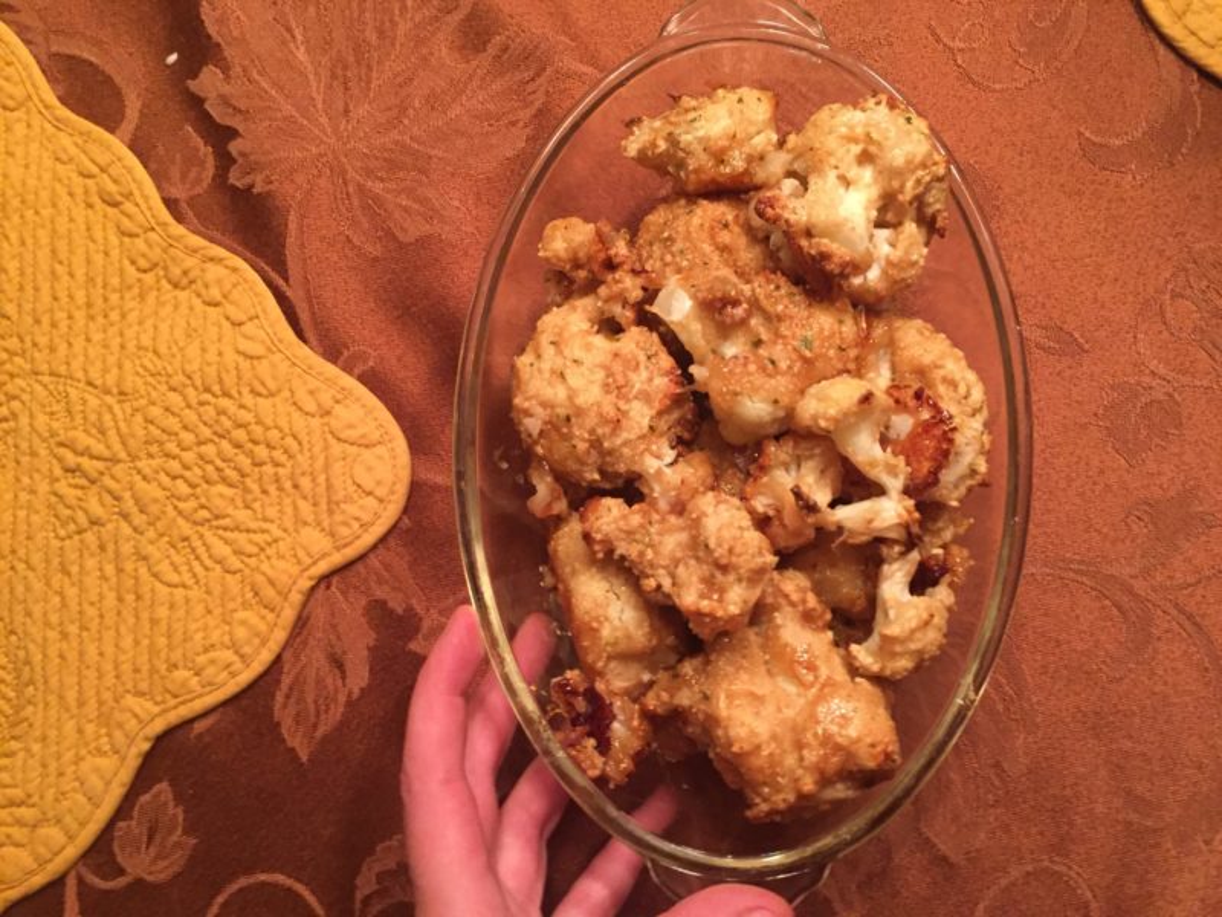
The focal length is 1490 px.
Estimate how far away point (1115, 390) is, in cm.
51.5
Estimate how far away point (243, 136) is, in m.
0.536
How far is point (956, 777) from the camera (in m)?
0.502
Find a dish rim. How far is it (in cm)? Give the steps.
Location: (1008, 537)
Edges: (697, 29), (776, 873)
Apparent size = √((776 - 697)² + (873 - 29)²) = 848 px
Actual size ≈ 26.4 cm
Depth = focal length · actual size / apparent size = 1490 · 26.4 / 848 = 46.4 cm
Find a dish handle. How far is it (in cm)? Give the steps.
Location: (762, 879)
Edges: (649, 876), (822, 882)
Apparent size = √((822 - 649)² + (882 - 876)²) = 173 px
Actual size ≈ 5.6 cm
Depth = focal length · actual size / apparent size = 1490 · 5.6 / 173 = 48.2 cm
